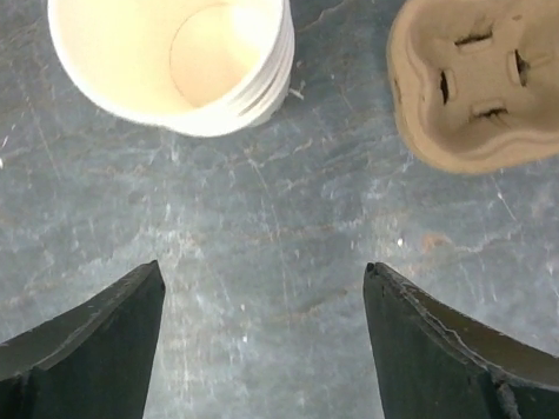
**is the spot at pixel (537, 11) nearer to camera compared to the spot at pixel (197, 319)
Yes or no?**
Yes.

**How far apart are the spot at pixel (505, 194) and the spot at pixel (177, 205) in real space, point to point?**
23.0 cm.

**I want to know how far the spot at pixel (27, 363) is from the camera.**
7.6 cm.

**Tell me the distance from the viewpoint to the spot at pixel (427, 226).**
35.4 cm.

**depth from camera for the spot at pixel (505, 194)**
34.6 cm.

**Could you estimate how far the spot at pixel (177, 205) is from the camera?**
37.6 cm.

